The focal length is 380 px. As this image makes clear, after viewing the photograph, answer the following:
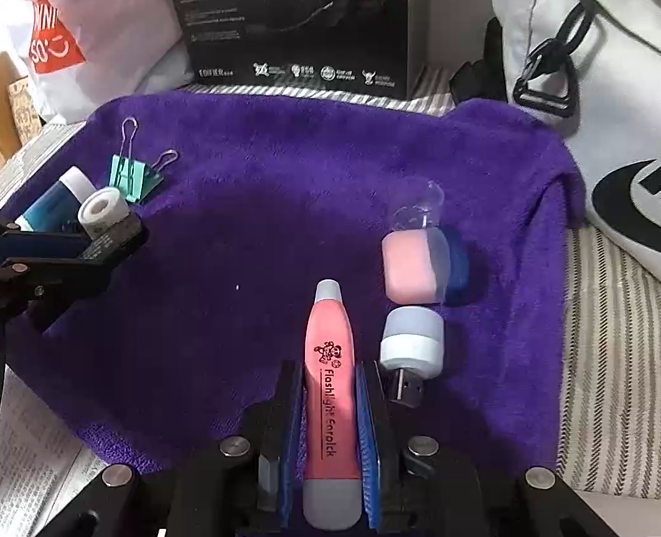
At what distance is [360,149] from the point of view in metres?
0.213

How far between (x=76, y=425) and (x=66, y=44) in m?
0.319

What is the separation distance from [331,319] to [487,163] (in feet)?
0.397

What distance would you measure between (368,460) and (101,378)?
13.8cm

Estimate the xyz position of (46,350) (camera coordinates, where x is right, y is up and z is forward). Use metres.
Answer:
(-0.146, -0.042, 0.155)

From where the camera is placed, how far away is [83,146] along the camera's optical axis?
245mm

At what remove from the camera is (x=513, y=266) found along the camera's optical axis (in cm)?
16.2

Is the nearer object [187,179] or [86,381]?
[86,381]

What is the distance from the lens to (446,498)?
2.34 inches

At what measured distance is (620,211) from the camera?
0.150 metres

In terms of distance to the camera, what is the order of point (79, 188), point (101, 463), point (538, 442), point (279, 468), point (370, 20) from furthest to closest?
point (370, 20) > point (79, 188) > point (101, 463) > point (538, 442) > point (279, 468)

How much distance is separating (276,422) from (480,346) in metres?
0.096

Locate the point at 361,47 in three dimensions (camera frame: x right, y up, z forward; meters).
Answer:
(0.023, 0.167, 0.255)

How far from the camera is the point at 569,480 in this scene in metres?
0.111

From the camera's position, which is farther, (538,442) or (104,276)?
(104,276)

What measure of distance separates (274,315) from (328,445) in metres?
0.077

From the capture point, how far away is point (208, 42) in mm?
291

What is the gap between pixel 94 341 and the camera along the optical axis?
16.4 cm

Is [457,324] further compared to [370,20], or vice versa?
[370,20]

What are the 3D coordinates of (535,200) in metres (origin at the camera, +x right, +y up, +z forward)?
(0.095, 0.032, 0.158)

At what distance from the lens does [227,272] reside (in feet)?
0.597

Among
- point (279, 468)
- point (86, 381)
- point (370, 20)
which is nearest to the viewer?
point (279, 468)

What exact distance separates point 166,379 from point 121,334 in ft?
0.127
